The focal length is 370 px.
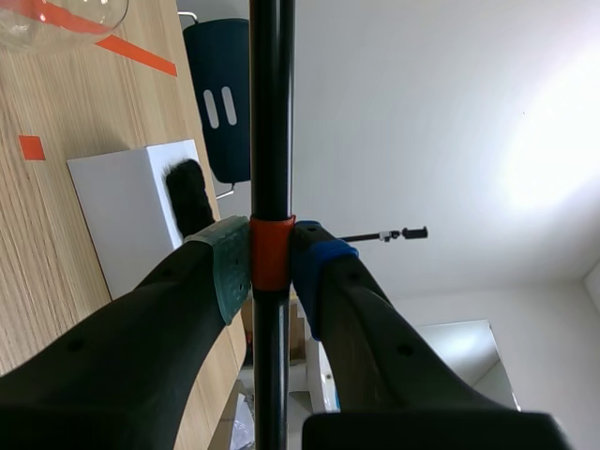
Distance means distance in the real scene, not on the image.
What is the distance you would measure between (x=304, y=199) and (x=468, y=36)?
3.363ft

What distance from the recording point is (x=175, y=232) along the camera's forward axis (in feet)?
1.103

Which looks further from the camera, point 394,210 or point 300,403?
point 300,403

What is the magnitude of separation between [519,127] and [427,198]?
542 millimetres

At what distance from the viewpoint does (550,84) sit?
1.508 meters

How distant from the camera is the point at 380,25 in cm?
131.2

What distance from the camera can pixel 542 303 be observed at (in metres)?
2.684

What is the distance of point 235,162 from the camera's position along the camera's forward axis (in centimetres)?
108.9

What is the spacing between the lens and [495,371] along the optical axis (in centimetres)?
258.4

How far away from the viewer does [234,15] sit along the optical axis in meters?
1.227

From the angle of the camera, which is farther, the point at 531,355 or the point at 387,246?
the point at 531,355

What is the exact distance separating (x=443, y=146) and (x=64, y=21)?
5.526ft

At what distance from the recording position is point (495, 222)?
2.130m

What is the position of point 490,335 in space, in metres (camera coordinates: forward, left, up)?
(2.624, -1.333, -0.808)

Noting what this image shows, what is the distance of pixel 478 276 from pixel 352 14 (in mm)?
1988

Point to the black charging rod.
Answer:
(271,113)

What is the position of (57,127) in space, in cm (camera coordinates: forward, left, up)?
(31.2, 21.4, 8.3)

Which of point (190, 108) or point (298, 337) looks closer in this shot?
point (190, 108)
